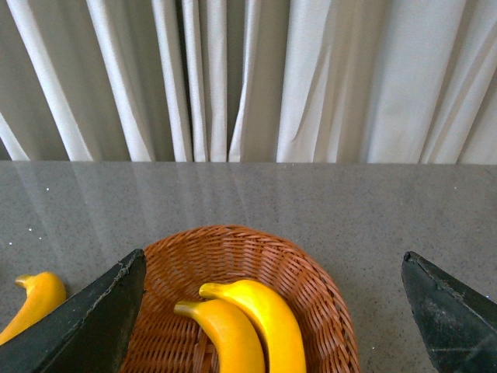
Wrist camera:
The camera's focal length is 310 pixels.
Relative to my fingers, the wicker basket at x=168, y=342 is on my left.
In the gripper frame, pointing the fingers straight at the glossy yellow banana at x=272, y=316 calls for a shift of 1.3 cm right and 17.2 cm down.
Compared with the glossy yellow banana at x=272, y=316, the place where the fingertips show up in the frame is higher.
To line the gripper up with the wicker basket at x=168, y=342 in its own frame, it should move 8.8 cm left and 21.5 cm down.
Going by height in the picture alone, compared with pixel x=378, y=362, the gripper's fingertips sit higher.
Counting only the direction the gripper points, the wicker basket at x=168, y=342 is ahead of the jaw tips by 11.3 cm.
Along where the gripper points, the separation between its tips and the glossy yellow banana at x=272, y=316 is 11.1 cm.
